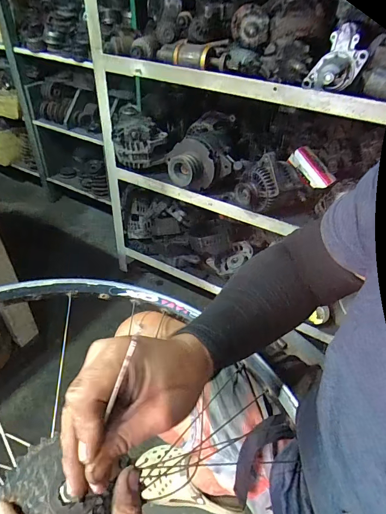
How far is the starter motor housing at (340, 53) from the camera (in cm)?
68.4
